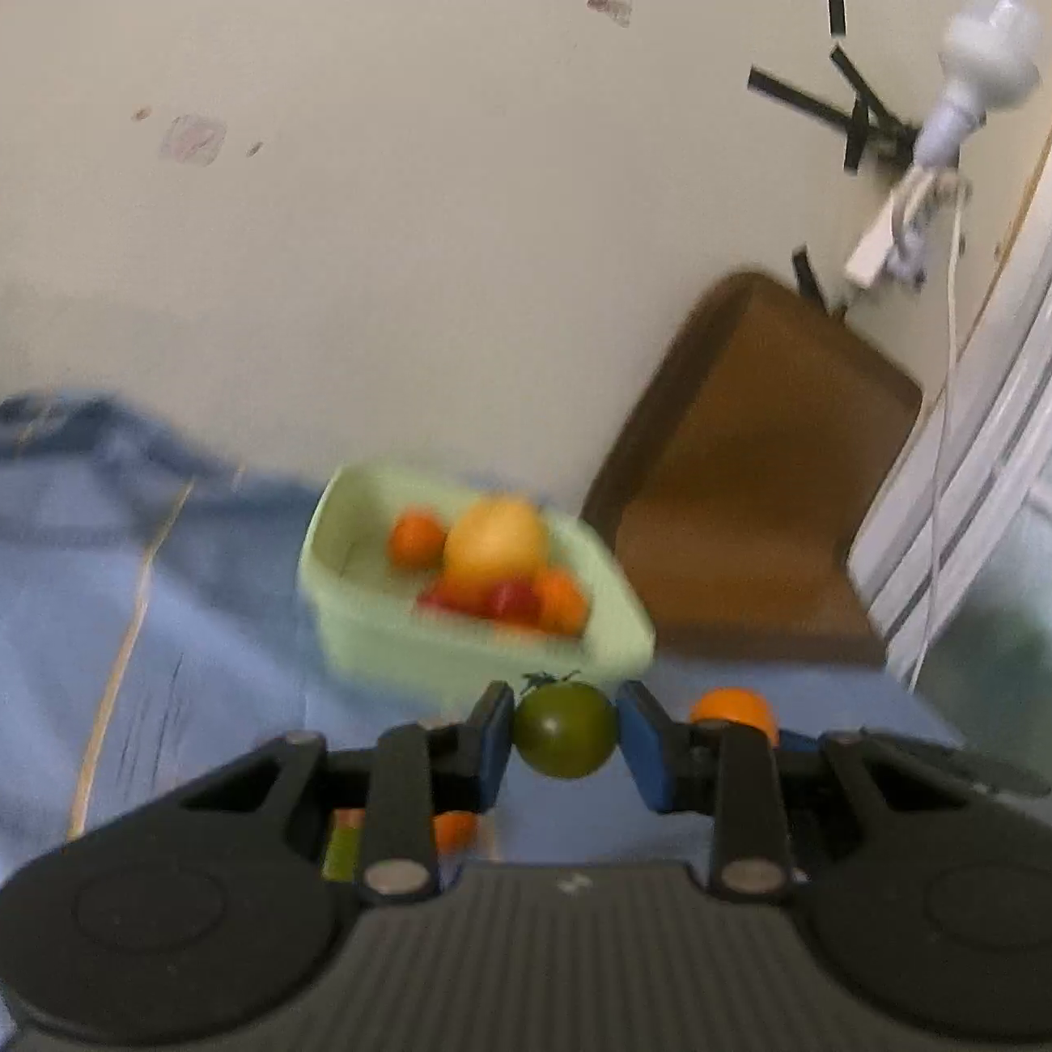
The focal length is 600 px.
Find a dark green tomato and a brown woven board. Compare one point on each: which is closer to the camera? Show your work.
Dark green tomato: pixel (566, 731), depth ≈ 14.7 cm
Brown woven board: pixel (754, 478), depth ≈ 52.7 cm
Compare the depths: 14.7 < 52.7
Answer: dark green tomato
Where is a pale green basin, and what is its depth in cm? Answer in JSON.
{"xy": [471, 648], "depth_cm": 25.0}
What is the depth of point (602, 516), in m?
0.485
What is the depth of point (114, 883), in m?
0.044
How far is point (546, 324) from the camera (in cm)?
39.1
